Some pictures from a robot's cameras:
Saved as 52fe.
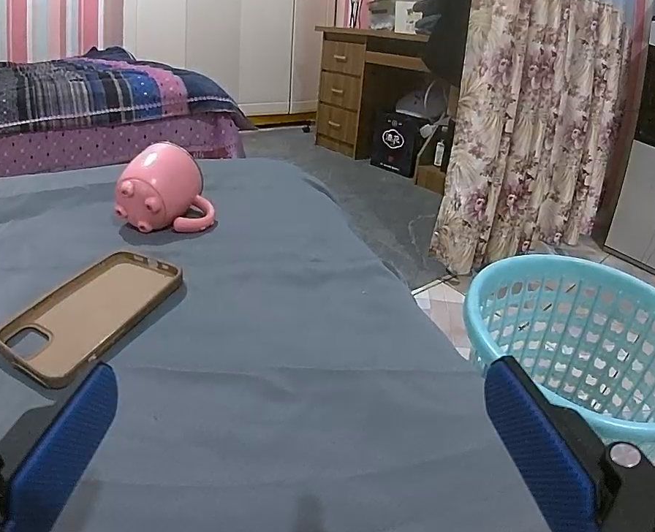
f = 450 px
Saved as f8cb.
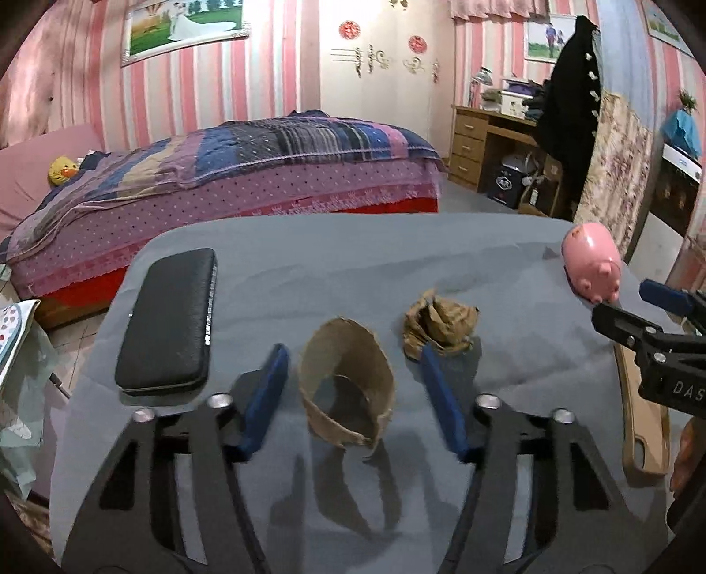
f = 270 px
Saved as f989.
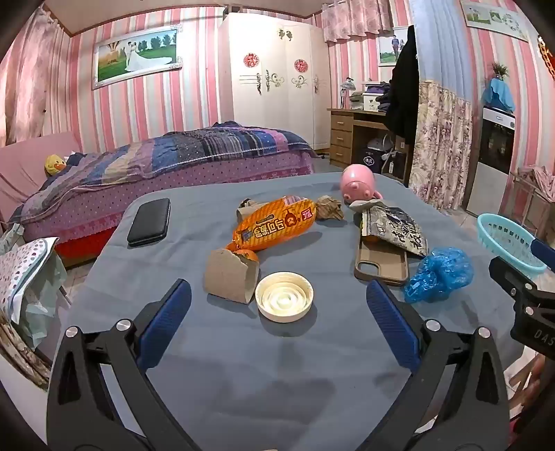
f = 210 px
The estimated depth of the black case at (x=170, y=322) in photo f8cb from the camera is 17.4 cm.
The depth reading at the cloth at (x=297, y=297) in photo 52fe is 34.9 cm.
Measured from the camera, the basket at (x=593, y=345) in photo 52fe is 43.8 cm away.
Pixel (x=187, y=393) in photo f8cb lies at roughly 14.4 cm from the camera.
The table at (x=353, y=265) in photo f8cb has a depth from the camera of 24.9 cm.
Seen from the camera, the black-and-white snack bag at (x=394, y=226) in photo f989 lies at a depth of 30.0 cm.
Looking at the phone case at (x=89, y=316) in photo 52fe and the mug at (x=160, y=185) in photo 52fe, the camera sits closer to the phone case.
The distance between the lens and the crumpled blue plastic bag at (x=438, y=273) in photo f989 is 19.5 cm.
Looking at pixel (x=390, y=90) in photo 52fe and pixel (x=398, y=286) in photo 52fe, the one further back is pixel (x=390, y=90) in photo 52fe.
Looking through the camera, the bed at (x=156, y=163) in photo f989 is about 101.6 cm away.
